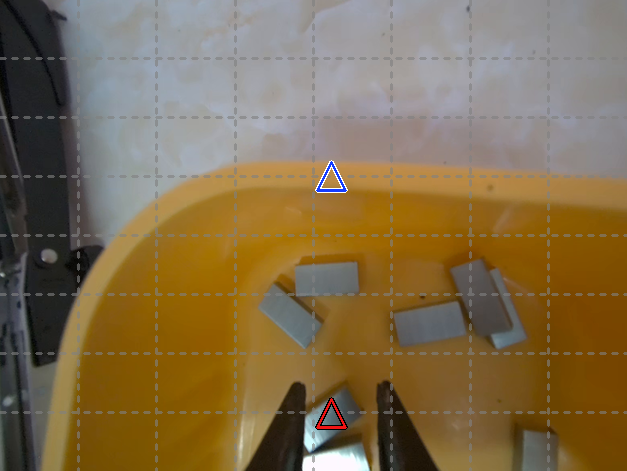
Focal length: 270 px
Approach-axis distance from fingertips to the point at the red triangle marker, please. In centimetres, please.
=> 0.8 centimetres
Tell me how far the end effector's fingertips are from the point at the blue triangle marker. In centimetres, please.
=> 7.3 centimetres
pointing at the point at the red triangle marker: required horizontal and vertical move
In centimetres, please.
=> 0.2 centimetres left / 2.0 centimetres down
